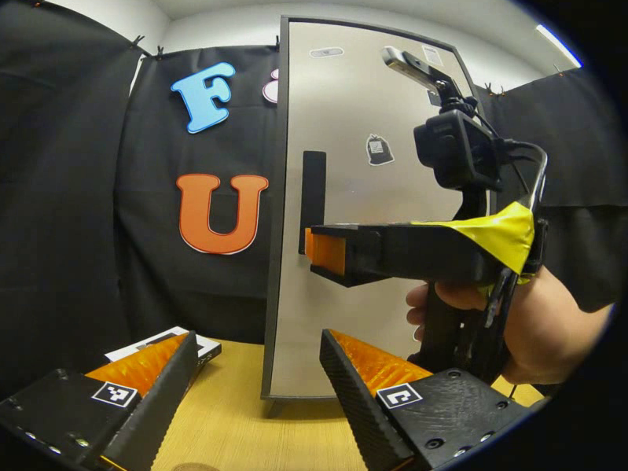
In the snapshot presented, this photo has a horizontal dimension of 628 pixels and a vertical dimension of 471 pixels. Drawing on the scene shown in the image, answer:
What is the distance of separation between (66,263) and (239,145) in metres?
0.745

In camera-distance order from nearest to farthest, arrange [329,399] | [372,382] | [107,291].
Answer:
[372,382] → [329,399] → [107,291]

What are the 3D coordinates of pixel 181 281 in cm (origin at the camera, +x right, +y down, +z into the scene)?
(-44.7, 18.4, 76.0)

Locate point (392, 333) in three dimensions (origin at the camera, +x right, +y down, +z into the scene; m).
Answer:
(0.138, 0.184, 0.380)

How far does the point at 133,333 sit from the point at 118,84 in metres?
1.134

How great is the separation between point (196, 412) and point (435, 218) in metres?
0.644

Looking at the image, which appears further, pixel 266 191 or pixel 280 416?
pixel 266 191

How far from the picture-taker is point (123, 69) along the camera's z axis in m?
0.549

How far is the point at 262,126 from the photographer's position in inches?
30.99

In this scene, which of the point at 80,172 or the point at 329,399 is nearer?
the point at 329,399

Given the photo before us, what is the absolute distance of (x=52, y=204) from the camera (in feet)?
1.424

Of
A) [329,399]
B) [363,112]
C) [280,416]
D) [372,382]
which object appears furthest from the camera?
[280,416]

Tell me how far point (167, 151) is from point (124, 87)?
1.247ft

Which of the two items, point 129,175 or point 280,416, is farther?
point 129,175

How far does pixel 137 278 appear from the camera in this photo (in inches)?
29.04

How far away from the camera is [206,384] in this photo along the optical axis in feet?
1.641

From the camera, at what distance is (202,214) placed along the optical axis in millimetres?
761

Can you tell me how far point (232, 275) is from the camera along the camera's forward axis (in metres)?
0.779

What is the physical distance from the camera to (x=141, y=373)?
0.077 meters

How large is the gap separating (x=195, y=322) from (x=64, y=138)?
864mm

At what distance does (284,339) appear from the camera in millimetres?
360

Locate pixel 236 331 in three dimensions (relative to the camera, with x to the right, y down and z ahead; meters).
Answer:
(-0.257, 0.388, 0.797)

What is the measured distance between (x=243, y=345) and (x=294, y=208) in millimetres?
649
